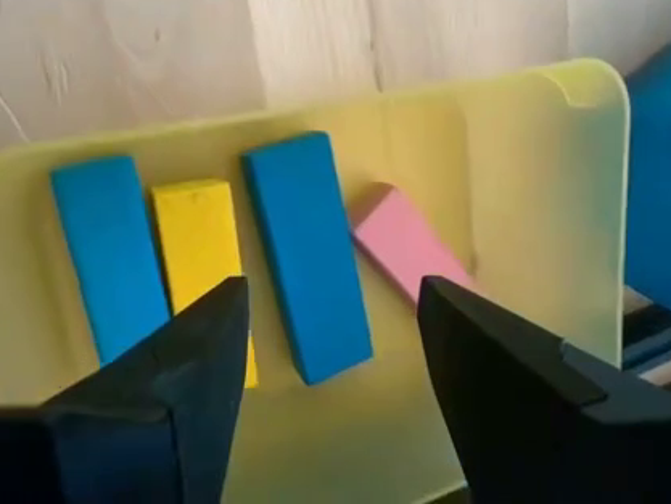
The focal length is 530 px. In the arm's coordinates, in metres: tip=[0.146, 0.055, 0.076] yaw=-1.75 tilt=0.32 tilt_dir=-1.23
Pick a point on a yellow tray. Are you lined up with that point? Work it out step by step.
Yellow tray: at (535, 134)
Going straight down, the gripper lands at: (258, 224)
Offset right in the picture ≈ 0.127 m
Offset up in the picture ≈ 0.029 m
Picture right, in the arm's axes = (cos(yaw), sin(yaw)) = (cos(-1.75), sin(-1.75)) = (-0.178, -0.984)
Picture up, in the arm's axes = (-sin(yaw), cos(yaw)) = (0.984, -0.178)
Move = offset right · picture right + offset up · picture up = 0.127 · (-0.178, -0.984) + 0.029 · (0.984, -0.178) = (0.006, -0.130) m
Goal = tip + move = (0.146, 0.055) + (0.006, -0.130) = (0.152, -0.075) m
Distance to move = √(0.006² + (-0.130)²) = 0.130 m
Lined up (within 0.02 m)? 0.130 ≥ 0.02, so no
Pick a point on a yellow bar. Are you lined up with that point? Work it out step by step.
Yellow bar: at (200, 247)
Going straight down, the gripper lands at: (258, 224)
Offset right in the picture ≈ -0.021 m
Offset up in the picture ≈ -0.005 m
Picture right, in the arm's axes = (cos(yaw), sin(yaw)) = (cos(-1.75), sin(-1.75)) = (-0.178, -0.984)
Picture up, in the arm's axes = (-sin(yaw), cos(yaw)) = (0.984, -0.178)
Move = offset right · picture right + offset up · picture up = -0.021 · (-0.178, -0.984) + (-0.005) · (0.984, -0.178) = (-0.001, 0.022) m
Goal = tip + move = (0.146, 0.055) + (-0.001, 0.022) = (0.145, 0.077) m
Distance to move = √((-0.001)² + 0.022²) = 0.022 m
Lined up (within 0.02 m)? 0.022 ≥ 0.02, so no
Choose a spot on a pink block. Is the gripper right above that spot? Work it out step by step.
Pink block: at (404, 247)
Going straight down, the gripper lands at: (258, 224)
Offset right in the picture ≈ 0.058 m
Offset up in the picture ≈ -0.014 m
Picture right, in the arm's axes = (cos(yaw), sin(yaw)) = (cos(-1.75), sin(-1.75)) = (-0.178, -0.984)
Picture up, in the arm's axes = (-sin(yaw), cos(yaw)) = (0.984, -0.178)
Move = offset right · picture right + offset up · picture up = 0.058 · (-0.178, -0.984) + (-0.014) · (0.984, -0.178) = (-0.024, -0.055) m
Goal = tip + move = (0.146, 0.055) + (-0.024, -0.055) = (0.122, 0.000) m
Distance to move = √((-0.024)² + (-0.055)²) = 0.060 m
Lined up (within 0.02 m)? 0.060 ≥ 0.02, so no
